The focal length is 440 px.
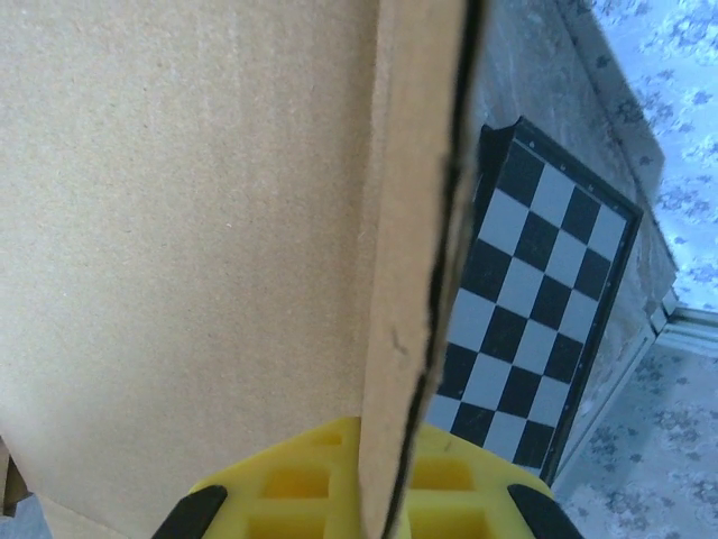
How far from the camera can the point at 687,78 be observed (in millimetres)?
364

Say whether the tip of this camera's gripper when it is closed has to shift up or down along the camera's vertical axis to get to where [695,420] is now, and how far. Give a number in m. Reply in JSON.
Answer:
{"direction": "down", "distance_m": 0.138}

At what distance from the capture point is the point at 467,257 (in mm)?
320

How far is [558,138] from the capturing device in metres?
0.407

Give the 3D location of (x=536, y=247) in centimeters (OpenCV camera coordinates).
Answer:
(14.2, -1.8, 35.3)

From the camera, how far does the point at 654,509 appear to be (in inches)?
18.19

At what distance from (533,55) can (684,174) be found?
200 millimetres

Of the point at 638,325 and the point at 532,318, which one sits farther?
the point at 638,325

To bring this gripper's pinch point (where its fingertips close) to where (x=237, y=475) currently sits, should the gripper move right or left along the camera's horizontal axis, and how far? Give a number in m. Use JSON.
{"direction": "left", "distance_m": 0.020}

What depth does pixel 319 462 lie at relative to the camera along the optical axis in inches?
2.81

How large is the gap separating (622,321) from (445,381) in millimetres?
273

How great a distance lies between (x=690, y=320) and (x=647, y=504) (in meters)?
0.238

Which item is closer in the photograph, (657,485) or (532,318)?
(532,318)

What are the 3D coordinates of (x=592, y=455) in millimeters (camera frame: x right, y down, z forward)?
(289, 230, 539)

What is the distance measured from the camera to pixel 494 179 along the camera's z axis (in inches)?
12.92

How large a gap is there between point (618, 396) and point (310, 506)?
0.594 meters

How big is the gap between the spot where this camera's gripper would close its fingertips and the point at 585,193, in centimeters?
35.1

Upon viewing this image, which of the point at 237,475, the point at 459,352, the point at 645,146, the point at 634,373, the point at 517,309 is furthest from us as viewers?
the point at 634,373

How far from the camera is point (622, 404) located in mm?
554

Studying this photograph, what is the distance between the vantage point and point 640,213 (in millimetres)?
408

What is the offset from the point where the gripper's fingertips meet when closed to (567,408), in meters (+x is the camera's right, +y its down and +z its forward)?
(0.186, 0.090, 0.301)

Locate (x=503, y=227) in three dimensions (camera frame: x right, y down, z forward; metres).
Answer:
(0.109, -0.032, 0.334)

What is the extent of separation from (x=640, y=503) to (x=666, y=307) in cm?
24.2

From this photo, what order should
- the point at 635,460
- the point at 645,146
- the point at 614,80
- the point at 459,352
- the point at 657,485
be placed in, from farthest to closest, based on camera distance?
the point at 635,460
the point at 657,485
the point at 645,146
the point at 614,80
the point at 459,352

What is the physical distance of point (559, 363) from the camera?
0.381 metres

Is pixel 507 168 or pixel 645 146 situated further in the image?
pixel 645 146

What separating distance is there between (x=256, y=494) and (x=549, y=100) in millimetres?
425
